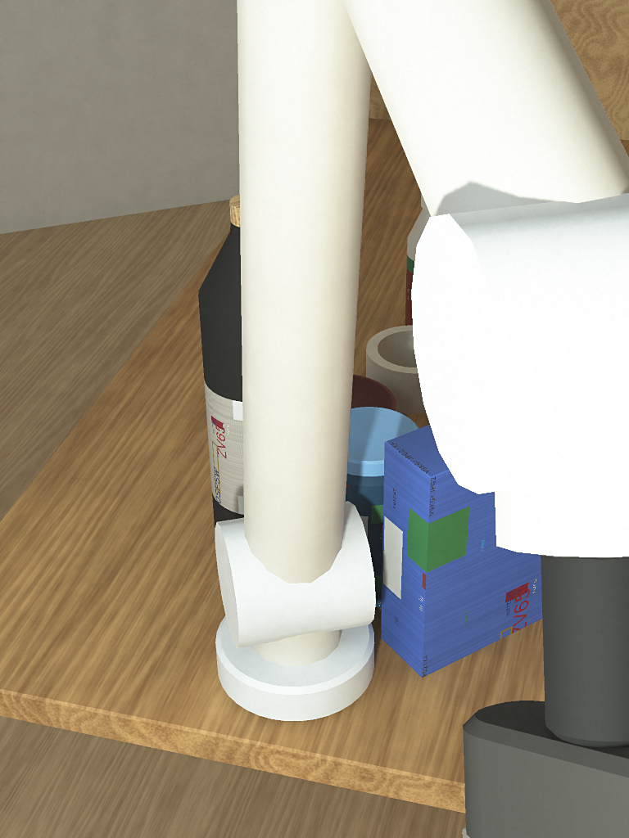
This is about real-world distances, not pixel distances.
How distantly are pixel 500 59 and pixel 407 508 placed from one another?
1.746 feet

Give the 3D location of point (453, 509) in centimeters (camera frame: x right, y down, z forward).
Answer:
(9.9, 6.5, 93.5)

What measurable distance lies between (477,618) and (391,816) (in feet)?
3.386

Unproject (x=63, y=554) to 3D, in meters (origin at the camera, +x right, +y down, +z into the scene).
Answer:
(-0.219, 0.118, 1.143)

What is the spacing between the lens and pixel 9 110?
3.514m

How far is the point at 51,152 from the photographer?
361.3cm

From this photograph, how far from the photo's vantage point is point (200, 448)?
1.278 meters

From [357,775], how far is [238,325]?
350 millimetres

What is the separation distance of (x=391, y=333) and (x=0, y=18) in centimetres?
240.2

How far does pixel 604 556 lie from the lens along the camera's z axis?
409 mm

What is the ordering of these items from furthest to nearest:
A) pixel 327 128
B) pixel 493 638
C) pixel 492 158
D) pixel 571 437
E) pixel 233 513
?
pixel 233 513 → pixel 493 638 → pixel 327 128 → pixel 492 158 → pixel 571 437

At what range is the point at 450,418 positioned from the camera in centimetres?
44.5

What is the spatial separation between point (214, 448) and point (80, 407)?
185.8 cm

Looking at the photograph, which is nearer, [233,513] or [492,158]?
[492,158]

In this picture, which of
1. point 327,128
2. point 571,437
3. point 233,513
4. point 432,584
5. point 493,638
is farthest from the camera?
point 233,513

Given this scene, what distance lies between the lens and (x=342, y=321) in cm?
77.7

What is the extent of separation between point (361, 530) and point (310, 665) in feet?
0.372

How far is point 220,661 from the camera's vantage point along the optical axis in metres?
0.984

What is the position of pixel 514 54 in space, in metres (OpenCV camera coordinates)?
(0.069, -0.125, 0.448)

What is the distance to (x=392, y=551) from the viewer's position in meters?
0.985

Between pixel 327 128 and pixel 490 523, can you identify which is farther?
pixel 490 523

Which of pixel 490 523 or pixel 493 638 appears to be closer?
pixel 490 523

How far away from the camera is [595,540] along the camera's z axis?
40.9cm
